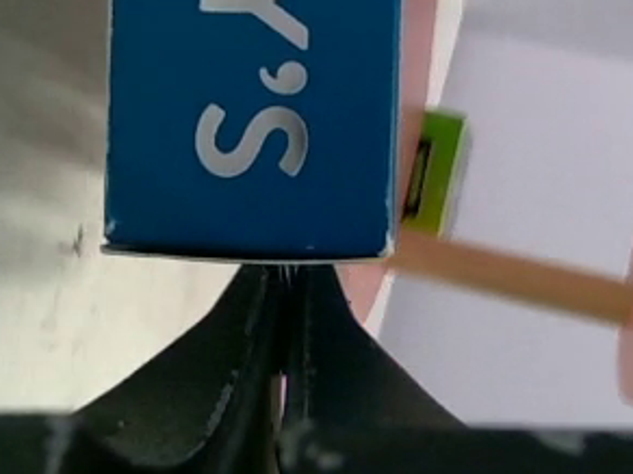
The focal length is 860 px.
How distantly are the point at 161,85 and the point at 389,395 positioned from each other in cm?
4.6

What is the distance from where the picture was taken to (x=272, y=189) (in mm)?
103

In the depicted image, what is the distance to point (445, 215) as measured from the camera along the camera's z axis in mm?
593

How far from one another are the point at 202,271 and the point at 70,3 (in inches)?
5.38

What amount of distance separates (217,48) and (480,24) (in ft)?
3.000

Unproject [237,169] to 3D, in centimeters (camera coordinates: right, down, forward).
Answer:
(-1.0, -0.8, 10.3)

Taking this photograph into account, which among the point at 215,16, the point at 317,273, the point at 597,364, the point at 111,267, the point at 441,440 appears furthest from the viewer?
the point at 597,364

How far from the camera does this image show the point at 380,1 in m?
0.099

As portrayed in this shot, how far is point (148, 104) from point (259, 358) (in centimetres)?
3.3

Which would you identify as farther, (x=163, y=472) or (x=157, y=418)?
(x=157, y=418)

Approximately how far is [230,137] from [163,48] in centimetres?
1.4

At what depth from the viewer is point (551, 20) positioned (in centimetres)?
90.3

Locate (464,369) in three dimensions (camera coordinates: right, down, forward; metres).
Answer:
(0.157, 0.138, 0.915)

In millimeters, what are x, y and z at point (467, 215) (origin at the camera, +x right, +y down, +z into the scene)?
(167, -25, 945)

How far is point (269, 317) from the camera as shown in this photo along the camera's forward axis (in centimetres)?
11.0

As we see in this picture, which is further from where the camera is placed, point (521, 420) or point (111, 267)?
point (521, 420)

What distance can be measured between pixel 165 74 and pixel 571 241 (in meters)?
0.871

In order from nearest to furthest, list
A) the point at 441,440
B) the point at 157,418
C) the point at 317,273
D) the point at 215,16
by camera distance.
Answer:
the point at 441,440, the point at 157,418, the point at 215,16, the point at 317,273

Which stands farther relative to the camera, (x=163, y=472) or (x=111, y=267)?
(x=111, y=267)

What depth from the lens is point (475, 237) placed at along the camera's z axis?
939mm

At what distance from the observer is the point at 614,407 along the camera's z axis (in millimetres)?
883

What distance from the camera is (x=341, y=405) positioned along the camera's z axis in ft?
0.266

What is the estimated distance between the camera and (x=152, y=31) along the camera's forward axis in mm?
102
